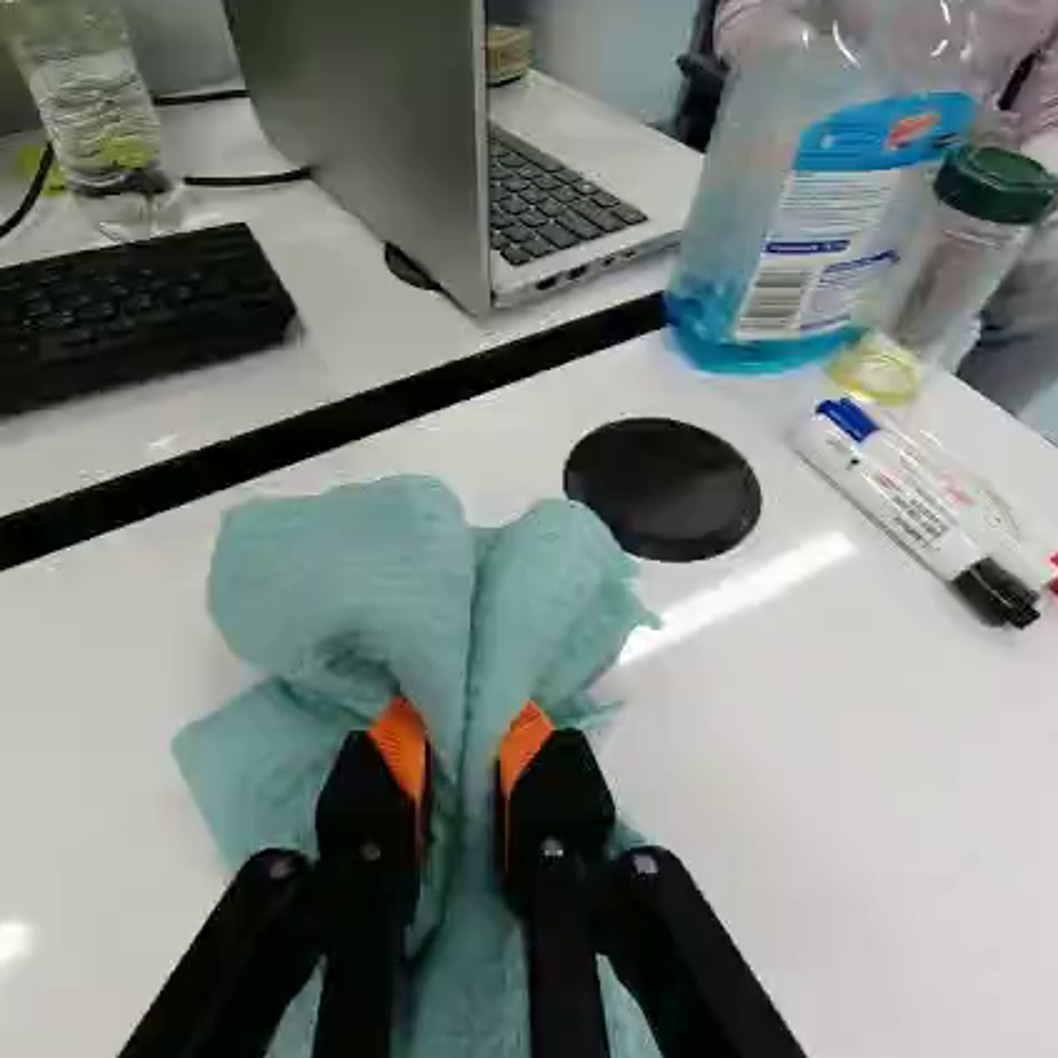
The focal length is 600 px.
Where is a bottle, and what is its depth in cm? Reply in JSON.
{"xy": [826, 206], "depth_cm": 24.8}
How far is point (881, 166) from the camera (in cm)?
23.6
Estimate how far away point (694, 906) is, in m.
0.114
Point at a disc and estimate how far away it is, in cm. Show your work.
Position in the image: (664, 486)
Edge pixels: (601, 427), (732, 547)
Span in the image = sqrt((732 - 601)^2 + (547 - 427)^2) = 178 px
Real span ≈ 8.7 cm
Distance from the camera = focal length * real span / span in the image = 600 * 8.7 / 178 = 29.3 cm
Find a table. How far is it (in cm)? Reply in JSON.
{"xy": [1039, 826], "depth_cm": 19.7}
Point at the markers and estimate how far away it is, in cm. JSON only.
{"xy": [911, 508], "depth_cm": 25.0}
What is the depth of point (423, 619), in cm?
14.8
